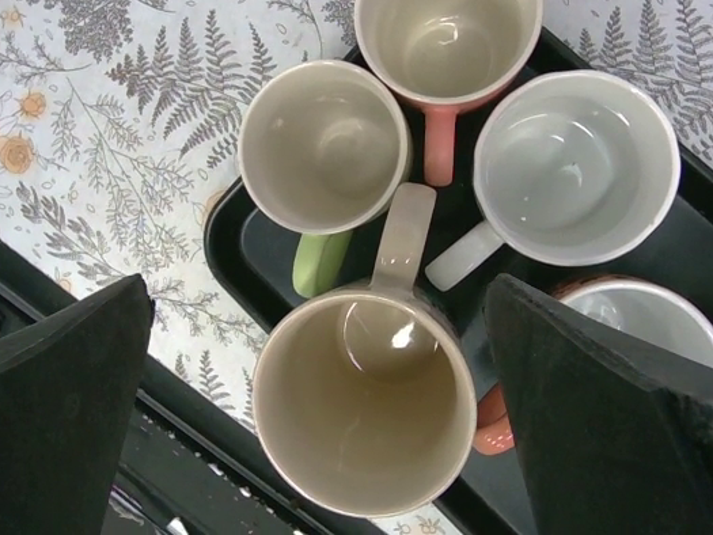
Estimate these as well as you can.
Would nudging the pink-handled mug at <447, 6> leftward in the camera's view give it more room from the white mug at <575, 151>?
yes
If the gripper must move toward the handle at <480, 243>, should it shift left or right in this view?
right
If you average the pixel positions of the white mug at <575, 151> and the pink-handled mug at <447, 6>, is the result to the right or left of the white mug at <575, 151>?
left
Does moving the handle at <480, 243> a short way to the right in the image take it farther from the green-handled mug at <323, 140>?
yes
